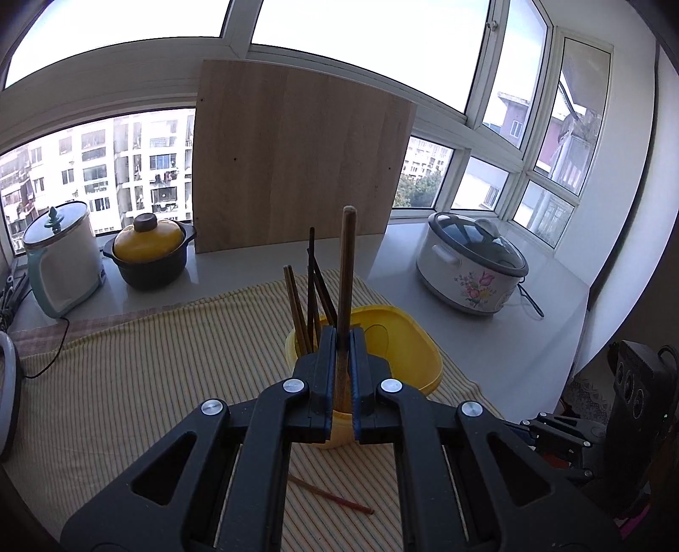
Q: In this picture, how far from the camera is the surface at (184, 404)? A rough figure will do.
A: 10 in.
Q: Quick sanity check: the surface at (386, 394) more than 2.3 in out from the camera? (yes/no)
A: Yes.
Q: Depth estimate for the surface at (462, 332), please. A rough figure will do.
A: 20 in.
Q: Depth-wise, which is further back, the surface at (165, 449) or the surface at (302, 232)?
A: The surface at (302, 232).
Q: Say how far the surface at (302, 232) is from the surface at (462, 332). A rough figure will do.
A: 17 in.
